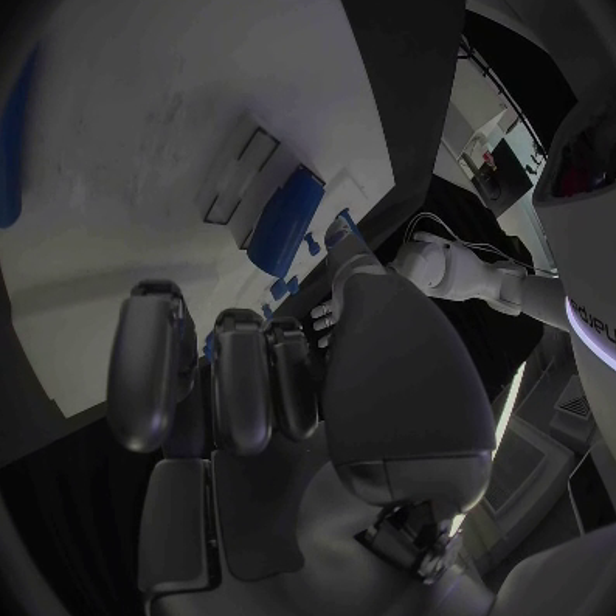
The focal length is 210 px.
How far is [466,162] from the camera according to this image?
1.114 metres

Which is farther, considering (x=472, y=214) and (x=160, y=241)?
(x=472, y=214)

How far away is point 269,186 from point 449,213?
1.442 m

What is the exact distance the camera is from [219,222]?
0.401ft

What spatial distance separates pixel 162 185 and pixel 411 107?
0.225 m

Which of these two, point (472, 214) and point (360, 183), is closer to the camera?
point (360, 183)

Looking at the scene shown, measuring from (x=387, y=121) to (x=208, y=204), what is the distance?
16.9 centimetres

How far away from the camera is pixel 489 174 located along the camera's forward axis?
3.439 feet

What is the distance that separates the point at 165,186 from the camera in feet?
0.295

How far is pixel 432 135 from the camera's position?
23.3 centimetres

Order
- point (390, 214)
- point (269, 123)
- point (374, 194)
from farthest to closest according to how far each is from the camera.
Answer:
point (390, 214)
point (374, 194)
point (269, 123)

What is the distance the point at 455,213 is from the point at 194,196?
4.938 ft

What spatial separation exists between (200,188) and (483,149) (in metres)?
1.798

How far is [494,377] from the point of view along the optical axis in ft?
3.299

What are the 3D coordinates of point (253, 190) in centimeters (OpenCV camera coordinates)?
(-3.4, -5.8, 11.8)

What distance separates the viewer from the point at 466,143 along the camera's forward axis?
97.6 cm

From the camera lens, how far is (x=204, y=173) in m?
0.101

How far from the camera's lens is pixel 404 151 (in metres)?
0.224

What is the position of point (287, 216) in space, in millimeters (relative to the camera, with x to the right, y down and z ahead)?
(-13, -47, 129)

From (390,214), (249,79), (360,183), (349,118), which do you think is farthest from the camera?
(390,214)

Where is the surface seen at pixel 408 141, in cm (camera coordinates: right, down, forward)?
(12.6, -16.7, 21.2)

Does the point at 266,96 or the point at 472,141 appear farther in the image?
the point at 472,141

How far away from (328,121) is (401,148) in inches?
5.69
